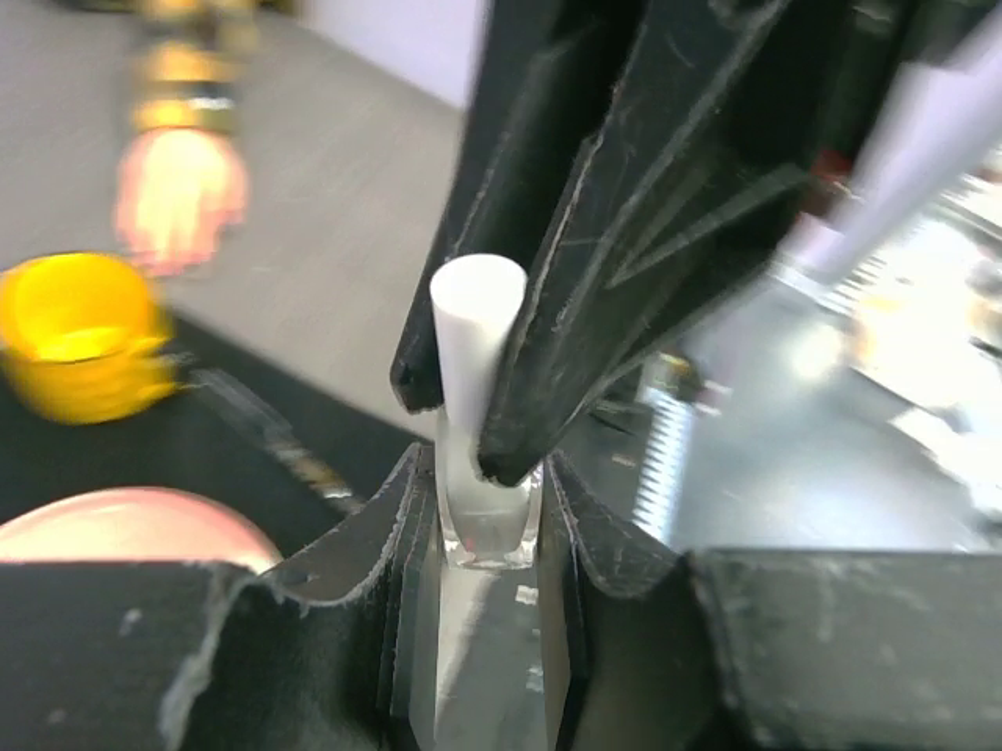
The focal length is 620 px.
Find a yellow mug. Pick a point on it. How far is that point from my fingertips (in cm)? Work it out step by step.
Where the fingertips would meet: at (488, 454), depth ≈ 14.9 cm
Yellow mug: at (85, 327), depth ≈ 44.0 cm
Forward = object depth - fingertip depth = 44.0 - 14.9 = 29.1 cm
Right of the fingertips ≈ -29.8 cm
Down from the fingertips ≈ -5.5 cm
Total distance = √(forward² + right² + down²) = √(29.1² + (-29.8)² + (-5.5)²) = 42.0 cm
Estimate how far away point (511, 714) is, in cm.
41.2
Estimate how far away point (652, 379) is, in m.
0.621
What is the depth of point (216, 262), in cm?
52.8
